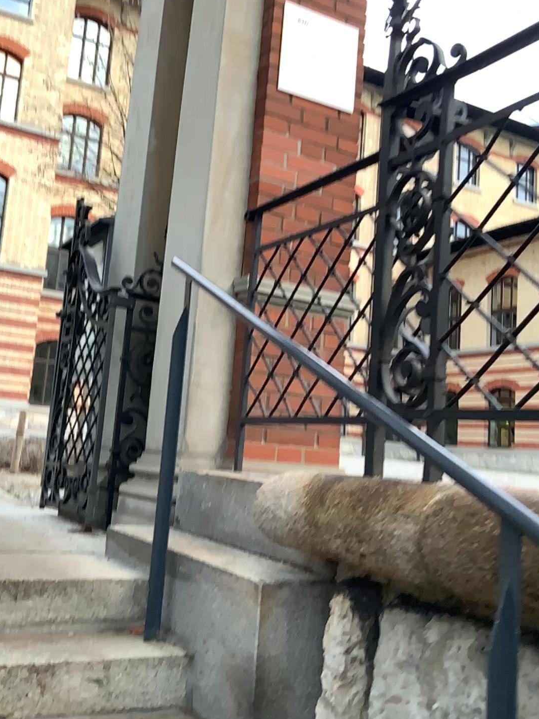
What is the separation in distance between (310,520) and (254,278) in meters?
1.48

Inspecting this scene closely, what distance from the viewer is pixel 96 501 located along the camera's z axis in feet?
11.8

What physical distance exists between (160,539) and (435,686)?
1.22 metres

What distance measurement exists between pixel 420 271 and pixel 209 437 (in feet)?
4.87

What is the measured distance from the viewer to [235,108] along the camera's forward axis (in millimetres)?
3434

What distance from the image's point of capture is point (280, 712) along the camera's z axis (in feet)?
6.55

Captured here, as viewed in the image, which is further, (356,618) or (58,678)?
(58,678)

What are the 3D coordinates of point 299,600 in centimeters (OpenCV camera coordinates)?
(7, 60, 204)

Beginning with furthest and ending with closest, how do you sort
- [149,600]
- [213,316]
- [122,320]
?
[122,320], [213,316], [149,600]

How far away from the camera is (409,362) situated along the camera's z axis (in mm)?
2042

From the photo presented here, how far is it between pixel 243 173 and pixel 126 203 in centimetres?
98

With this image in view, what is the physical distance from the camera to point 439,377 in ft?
6.23

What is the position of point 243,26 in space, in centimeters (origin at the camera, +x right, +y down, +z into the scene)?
(-12, -149, 350)

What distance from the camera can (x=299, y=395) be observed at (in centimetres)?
305

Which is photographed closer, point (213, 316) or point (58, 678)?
point (58, 678)

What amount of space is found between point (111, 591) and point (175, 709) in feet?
1.51

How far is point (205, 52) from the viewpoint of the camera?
3.59 meters

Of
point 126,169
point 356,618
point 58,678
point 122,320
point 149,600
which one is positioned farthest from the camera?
point 126,169

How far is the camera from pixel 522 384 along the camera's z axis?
65.5 inches

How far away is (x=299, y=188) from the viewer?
275cm

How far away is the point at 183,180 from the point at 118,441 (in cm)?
123

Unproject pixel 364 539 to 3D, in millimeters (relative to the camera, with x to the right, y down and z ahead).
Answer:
(196, 373, 1702)
